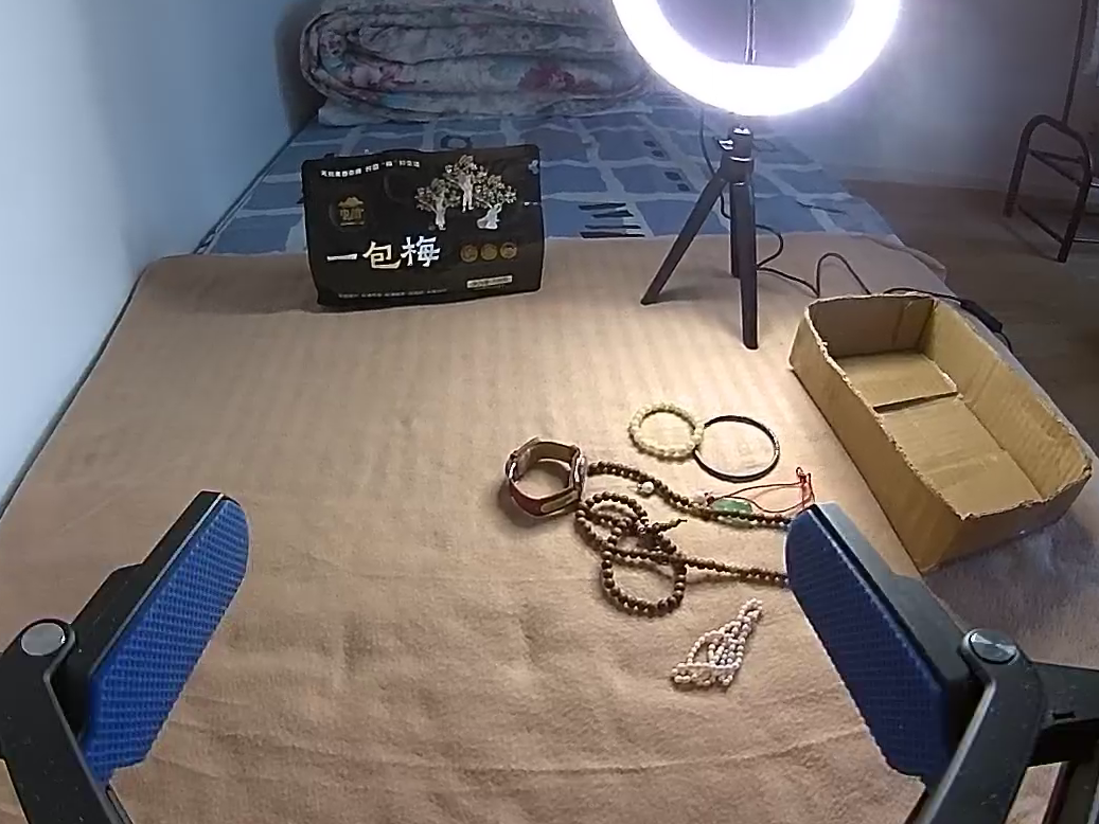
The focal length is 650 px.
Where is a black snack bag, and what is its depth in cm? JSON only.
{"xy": [399, 224], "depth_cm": 63.1}
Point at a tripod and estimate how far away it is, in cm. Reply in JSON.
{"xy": [733, 176], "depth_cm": 57.9}
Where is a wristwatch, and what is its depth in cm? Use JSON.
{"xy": [539, 453], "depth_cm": 47.4}
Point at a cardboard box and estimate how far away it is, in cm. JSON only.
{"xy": [963, 453], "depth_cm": 44.3}
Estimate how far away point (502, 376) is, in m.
0.56
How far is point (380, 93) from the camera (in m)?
1.24
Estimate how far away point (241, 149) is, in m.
1.00
